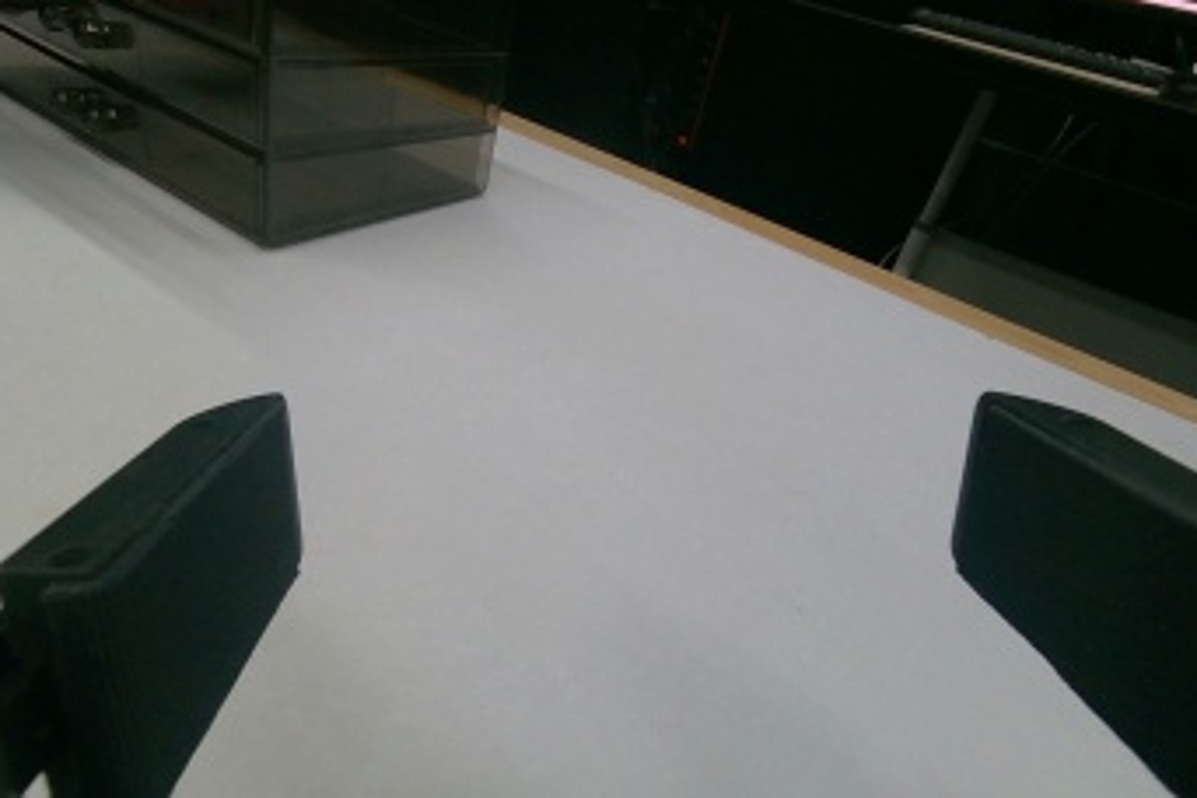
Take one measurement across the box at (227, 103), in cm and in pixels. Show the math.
Actual span ≈ 22.8 cm
Endpoints: (19, 103), (498, 103)
Apparent span = 498 - 19 = 479 px
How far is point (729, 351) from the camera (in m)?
0.302
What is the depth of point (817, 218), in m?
1.871
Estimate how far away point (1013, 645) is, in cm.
19.5
